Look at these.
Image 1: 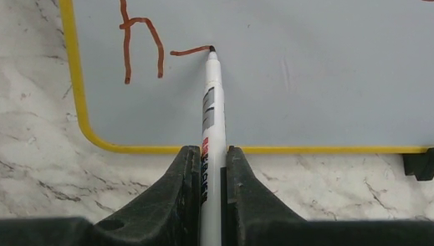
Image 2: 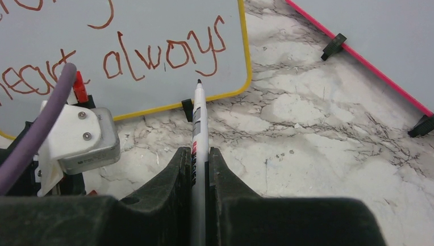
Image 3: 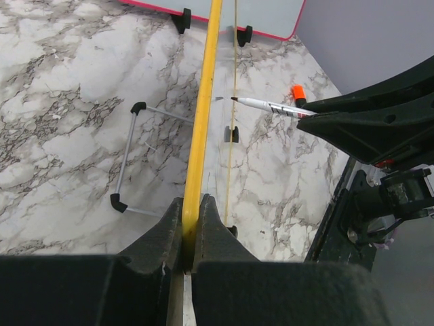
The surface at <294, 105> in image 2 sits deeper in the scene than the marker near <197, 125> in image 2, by 184 mm.
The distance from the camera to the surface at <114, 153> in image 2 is 180 mm.
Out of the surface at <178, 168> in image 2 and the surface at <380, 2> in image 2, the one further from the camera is the surface at <380, 2> in image 2.
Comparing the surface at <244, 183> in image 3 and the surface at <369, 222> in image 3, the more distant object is the surface at <369, 222> in image 3.
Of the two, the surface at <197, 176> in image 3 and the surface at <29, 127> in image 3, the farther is the surface at <29, 127> in image 3.
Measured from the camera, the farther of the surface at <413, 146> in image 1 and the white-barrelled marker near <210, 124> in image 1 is the surface at <413, 146> in image 1.
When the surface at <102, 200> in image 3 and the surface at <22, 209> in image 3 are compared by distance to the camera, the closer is the surface at <22, 209> in image 3.
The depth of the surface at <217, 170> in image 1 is 129 mm.
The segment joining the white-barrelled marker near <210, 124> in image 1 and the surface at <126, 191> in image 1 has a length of 133 mm.
